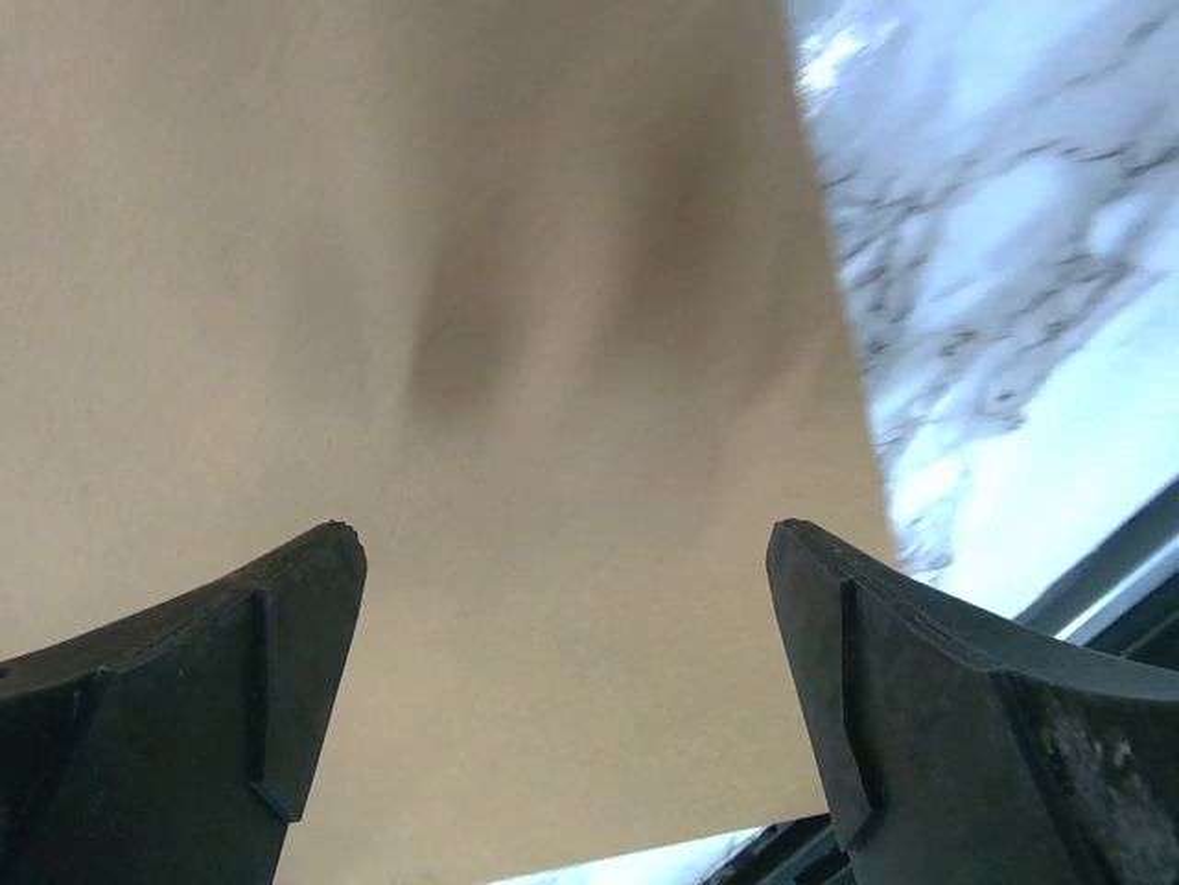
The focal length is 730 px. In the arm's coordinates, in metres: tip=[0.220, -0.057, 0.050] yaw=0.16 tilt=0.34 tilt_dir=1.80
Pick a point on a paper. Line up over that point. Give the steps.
Paper: pixel (461, 277)
Going straight down, the gripper lands at: (573, 442)
Gap right in the picture: about -0.023 m
Gap up in the picture: about 0.043 m
Picture right, in the arm's axes = (cos(yaw), sin(yaw)) = (cos(0.16), sin(0.16)) = (0.987, 0.159)
Picture up, in the arm's axes = (-sin(yaw), cos(yaw)) = (-0.159, 0.987)
Move = gap right * picture right + gap up * picture up = -0.023 * (0.987, 0.159) + 0.043 * (-0.159, 0.987) = (-0.030, 0.039) m
New position = tip + move = (0.220, -0.057) + (-0.030, 0.039) = (0.190, -0.018) m
Length of the move = sqrt((-0.030)^2 + 0.039^2) = 0.049 m
Already lined up (within 0.02 m)? 0.049 >= 0.02, so no
